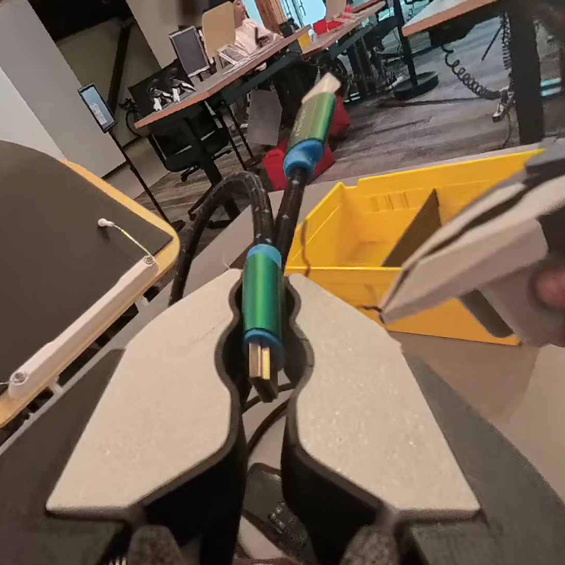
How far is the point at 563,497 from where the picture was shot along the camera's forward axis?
0.291m

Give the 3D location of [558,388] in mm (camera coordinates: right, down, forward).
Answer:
(232, 92, 358)

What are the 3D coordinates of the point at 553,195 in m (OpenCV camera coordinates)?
(0.104, -0.032, 0.169)

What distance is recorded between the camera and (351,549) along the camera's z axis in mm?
54

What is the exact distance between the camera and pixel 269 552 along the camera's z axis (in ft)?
1.110

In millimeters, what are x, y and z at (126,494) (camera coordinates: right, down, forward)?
(-24, 33, 62)

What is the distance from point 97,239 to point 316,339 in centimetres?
49.1

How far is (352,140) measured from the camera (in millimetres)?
3523

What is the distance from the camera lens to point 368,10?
3.590 meters

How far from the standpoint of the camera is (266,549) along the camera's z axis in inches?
13.47

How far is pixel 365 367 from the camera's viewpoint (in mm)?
88

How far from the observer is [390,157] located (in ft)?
9.486

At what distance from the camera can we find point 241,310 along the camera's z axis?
0.105 metres
